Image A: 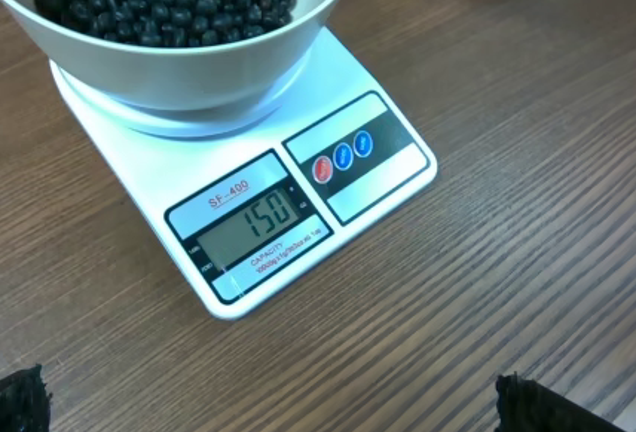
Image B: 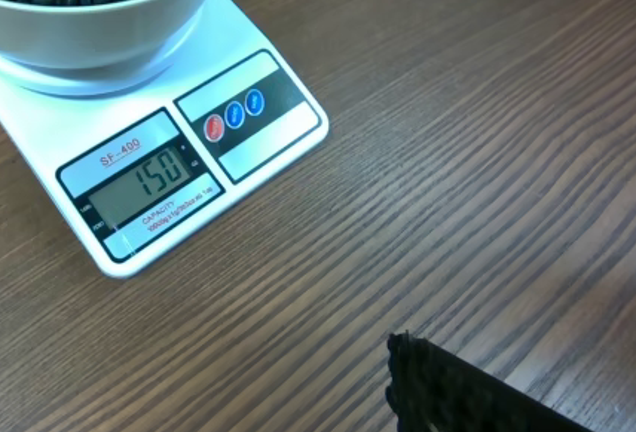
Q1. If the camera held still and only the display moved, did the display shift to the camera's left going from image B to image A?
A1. no

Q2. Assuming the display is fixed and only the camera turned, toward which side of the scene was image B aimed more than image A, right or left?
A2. right

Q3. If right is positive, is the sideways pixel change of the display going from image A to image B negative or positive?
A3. negative

